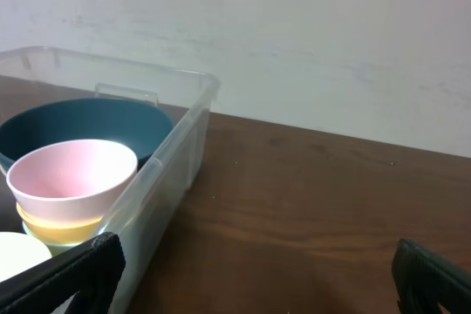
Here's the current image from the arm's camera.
does the tool need to go right to center on the yellow bowl at 60,228
[a] No
[b] Yes
Answer:
[a]
how far in front of the tool tip is the yellow bowl at 60,228, along the approach
[a] 6 centimeters
[b] 3 centimeters
Answer:
[a]
